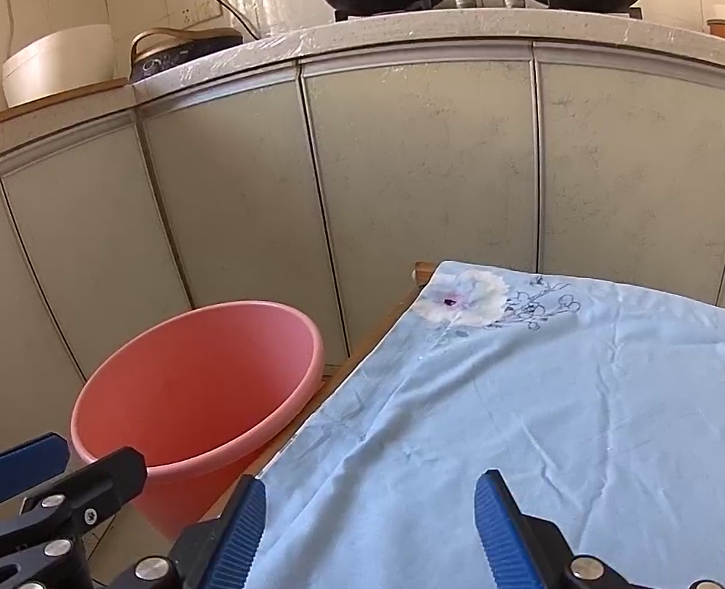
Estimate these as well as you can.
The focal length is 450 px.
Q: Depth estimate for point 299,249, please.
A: 90.1 cm
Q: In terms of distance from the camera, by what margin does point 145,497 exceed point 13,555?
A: 19.2 cm
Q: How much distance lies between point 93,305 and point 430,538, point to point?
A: 77.1 cm
